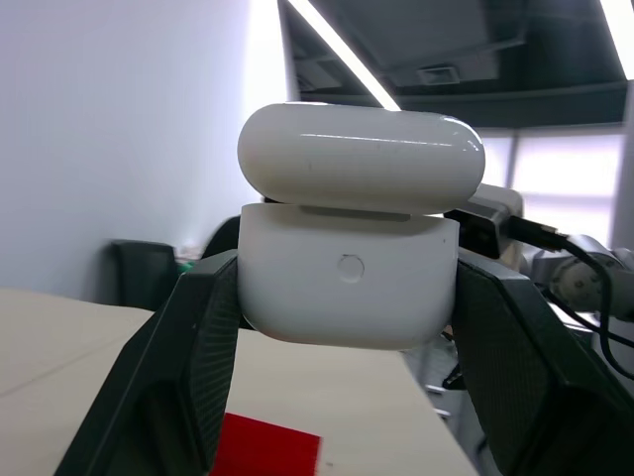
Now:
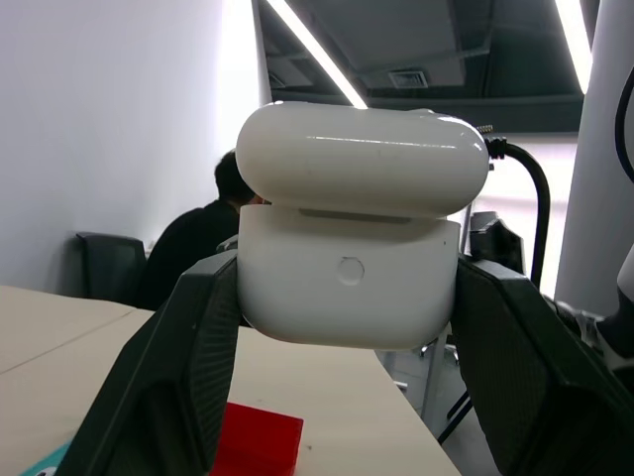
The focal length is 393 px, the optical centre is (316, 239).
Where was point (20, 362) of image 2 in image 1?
[49, 372]
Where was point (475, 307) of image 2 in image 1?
on the gripper
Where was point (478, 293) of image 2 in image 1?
on the gripper
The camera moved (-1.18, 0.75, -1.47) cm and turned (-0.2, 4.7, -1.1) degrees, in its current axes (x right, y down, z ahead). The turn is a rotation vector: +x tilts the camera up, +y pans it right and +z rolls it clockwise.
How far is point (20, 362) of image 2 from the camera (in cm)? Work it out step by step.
In image 1: (49, 372)
Lens distortion: small
Without the rotation = (49, 372) rotated by (0.2, -4.7, 1.1) degrees = (-3, 373)
Disparity in x = -3 - 20 = -23 px
Pixels from centre = -3 - 316 = -319 px
Depth = (focal length * move right - pixels from centre * move ahead) / disparity = (393 * (-1.18) - (-319) * (-1.47)) / (-23) = (-463.74 - 468.93) / (-23) = -932.67 / (-23) = 40.6 cm
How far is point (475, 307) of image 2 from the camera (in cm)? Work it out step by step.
In image 1: it moves with the camera, so can't triangulate
Depth ≈ 8.2 cm
